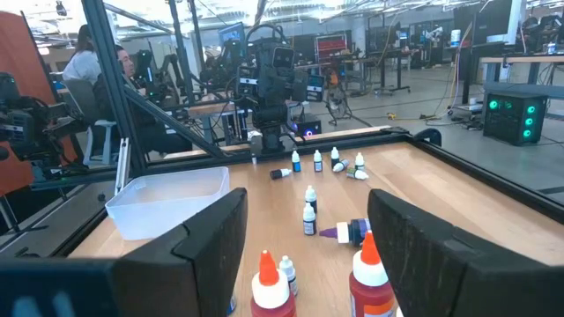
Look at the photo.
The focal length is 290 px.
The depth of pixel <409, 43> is 4.561 m.
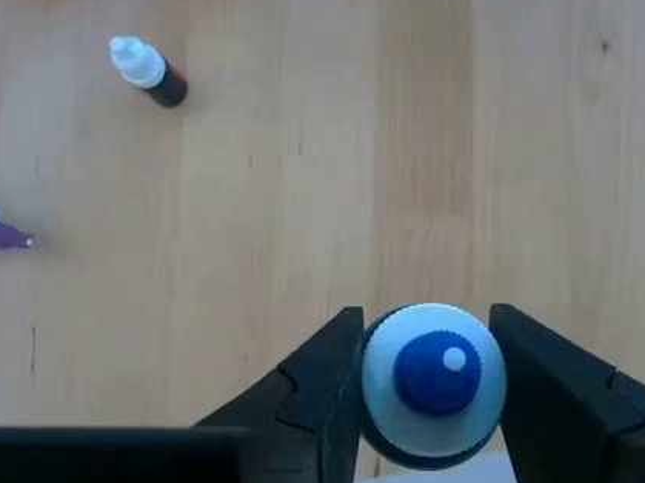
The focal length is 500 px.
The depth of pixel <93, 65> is 0.260 m.
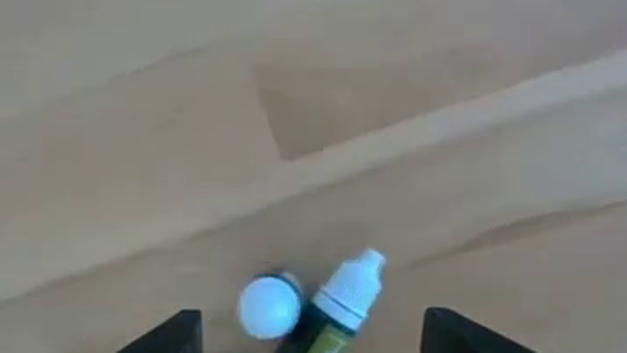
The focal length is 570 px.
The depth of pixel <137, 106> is 0.198 m.
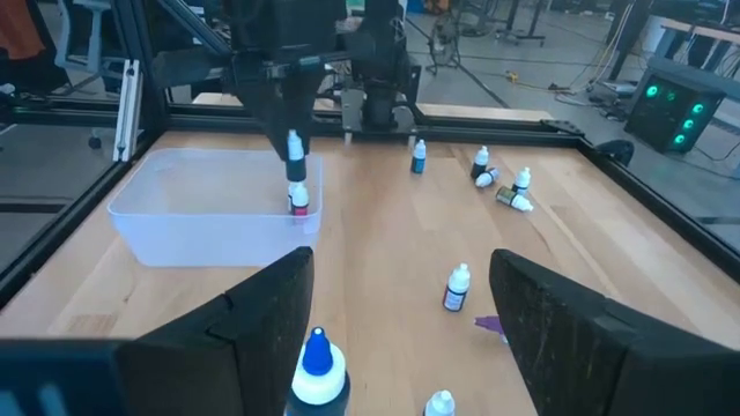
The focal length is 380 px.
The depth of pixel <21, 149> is 2.050 m.
